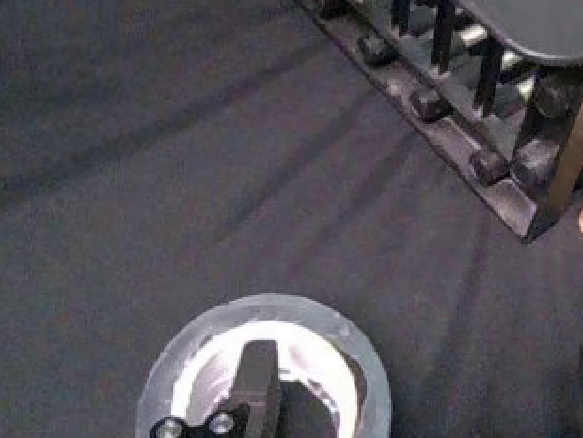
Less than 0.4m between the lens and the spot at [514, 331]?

yep

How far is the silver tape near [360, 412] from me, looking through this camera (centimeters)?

approx. 17.4cm

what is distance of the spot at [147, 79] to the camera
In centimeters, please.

approx. 27.9cm

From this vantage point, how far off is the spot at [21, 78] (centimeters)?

approx. 28.3cm

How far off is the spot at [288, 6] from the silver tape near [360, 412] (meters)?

approx. 0.181m

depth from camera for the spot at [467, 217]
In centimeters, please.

approx. 23.6cm

